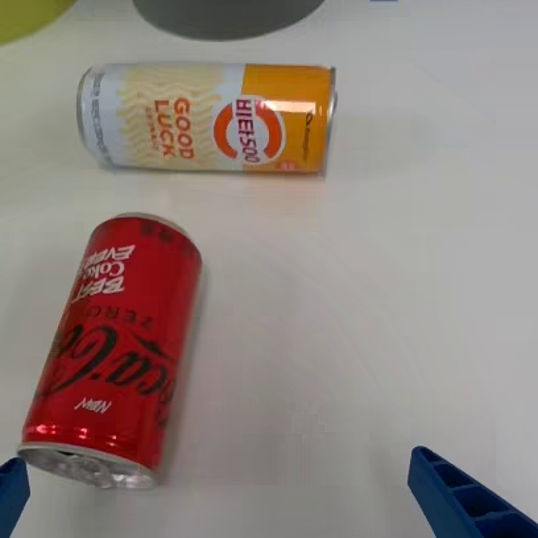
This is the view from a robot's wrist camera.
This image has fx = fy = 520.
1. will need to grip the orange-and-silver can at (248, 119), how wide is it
52 millimetres
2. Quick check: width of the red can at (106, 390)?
47 millimetres
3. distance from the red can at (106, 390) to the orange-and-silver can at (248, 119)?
155 millimetres
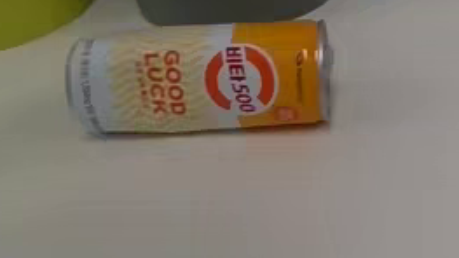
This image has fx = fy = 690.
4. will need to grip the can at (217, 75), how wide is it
53 millimetres
